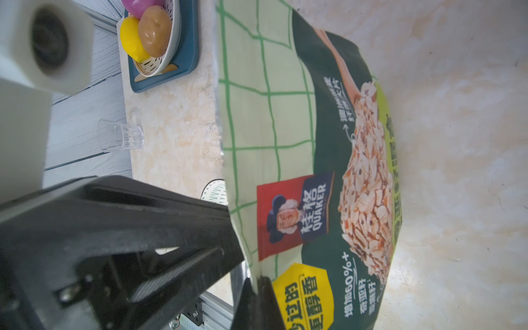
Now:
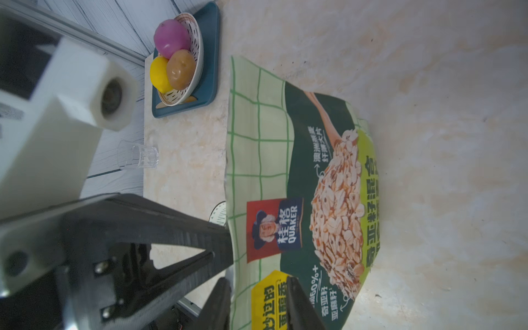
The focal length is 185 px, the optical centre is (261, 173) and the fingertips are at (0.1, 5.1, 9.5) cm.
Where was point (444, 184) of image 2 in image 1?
[461, 145]
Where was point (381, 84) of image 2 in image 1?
[389, 29]
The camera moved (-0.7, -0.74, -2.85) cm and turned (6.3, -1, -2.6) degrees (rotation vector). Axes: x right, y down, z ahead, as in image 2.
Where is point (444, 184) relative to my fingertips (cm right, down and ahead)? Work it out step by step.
Match in image 1: (461, 145)
Lens distortion: small
Corrected for the turn = (461, 145) rotated by (-6.3, 1, 2.6) degrees = (467, 174)
Parallax in x = 467 - 444 = 23 px
Pixels from centre = 467 - 261 = 206 px
Depth = (focal length * move right - pixels from centre * move ahead) / parallax = (185 * (-0.7) - 206 * (-2.85)) / 23 = (-129.5 - (-587.1)) / 23 = 457.6 / 23 = 19.9 cm
Right of the camera ~ 19.8 cm
Down from the camera ~ 1.0 cm
Offset = (right, down, depth) - fingertips = (19.8, 1.0, 19.9) - (0.1, 5.1, 9.5) = (19.7, -4.1, 10.4) cm
If I closed now, would that point be between the fingertips? no
